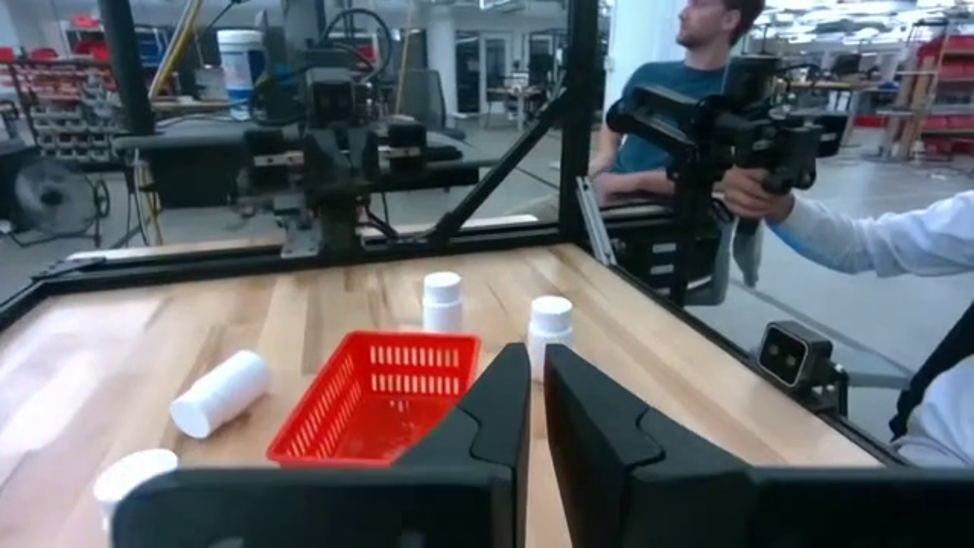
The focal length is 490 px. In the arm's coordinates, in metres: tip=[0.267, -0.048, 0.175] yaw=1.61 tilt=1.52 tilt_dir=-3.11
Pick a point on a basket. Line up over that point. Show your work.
Basket: at (381, 399)
Where the gripper would land: below the image
Offset right in the image ≈ -0.100 m
Offset up in the image ≈ 0.247 m
Image right, in the arm's axes = (cos(yaw), sin(yaw)) = (cos(1.61), sin(1.61)) = (-0.039, 0.999)
Image up, in the arm's axes = (-sin(yaw), cos(yaw)) = (-0.999, -0.039)
Move = offset right × image right + offset up × image up = -0.100 × (-0.039, 0.999) + 0.247 × (-0.999, -0.039) = (-0.243, -0.110) m
Target = tip + move = (0.267, -0.048) + (-0.243, -0.110) = (0.024, -0.158) m
Distance to move = √((-0.243)² + (-0.110)²) = 0.267 m
Lined up already (within 0.02 m)? 0.267 ≥ 0.02, so no
